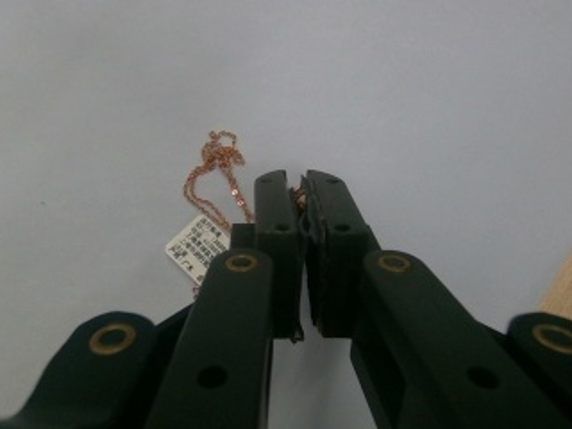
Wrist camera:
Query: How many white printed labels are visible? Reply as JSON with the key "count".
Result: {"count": 1}
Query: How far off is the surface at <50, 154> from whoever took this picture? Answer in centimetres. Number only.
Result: 11.2
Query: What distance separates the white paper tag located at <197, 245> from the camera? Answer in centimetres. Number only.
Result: 11.0
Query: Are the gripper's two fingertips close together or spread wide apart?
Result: The two fingertips are close together, with only a narrow gap between them.
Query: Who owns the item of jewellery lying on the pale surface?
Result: The photo can't tell me who owns it.
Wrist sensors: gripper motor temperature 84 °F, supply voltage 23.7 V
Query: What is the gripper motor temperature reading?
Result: The gripper motor temperature reads 84 °F.
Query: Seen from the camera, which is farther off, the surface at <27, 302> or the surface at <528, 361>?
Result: surface at <27, 302>
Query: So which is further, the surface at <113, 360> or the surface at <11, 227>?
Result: surface at <11, 227>
